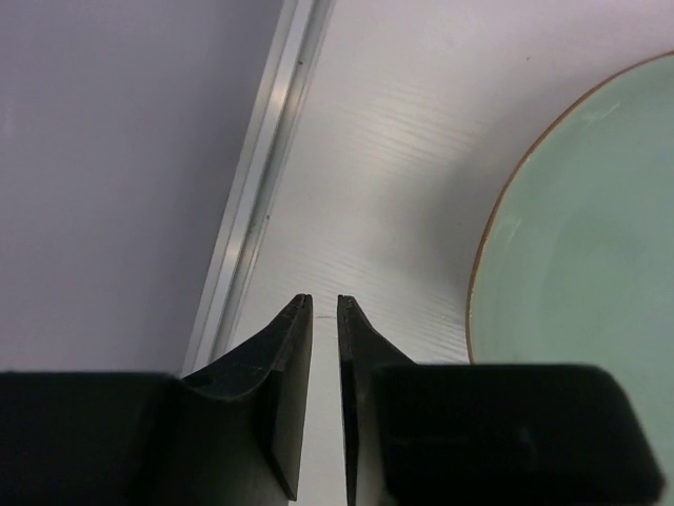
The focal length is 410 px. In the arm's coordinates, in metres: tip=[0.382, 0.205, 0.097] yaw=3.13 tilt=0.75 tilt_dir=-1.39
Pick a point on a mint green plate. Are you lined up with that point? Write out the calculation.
Mint green plate: pixel (572, 285)
Where the gripper would land if lowered vertically: (358, 263)
Error right in the image ≈ 0.113 m
Error up in the image ≈ -0.009 m
Image right, in the arm's axes = (cos(yaw), sin(yaw)) = (cos(3.13), sin(3.13)) = (-1.000, 0.012)
Image up, in the arm's axes = (-sin(yaw), cos(yaw)) = (-0.012, -1.000)
Move = error right · image right + error up · image up = 0.113 · (-1.000, 0.012) + (-0.009) · (-0.012, -1.000) = (-0.113, 0.010) m
New position = tip + move = (0.382, 0.205) + (-0.113, 0.010) = (0.269, 0.215) m
Distance to move = √((-0.113)² + 0.010²) = 0.113 m
Lined up (within 0.02 m)? 0.113 ≥ 0.02, so no
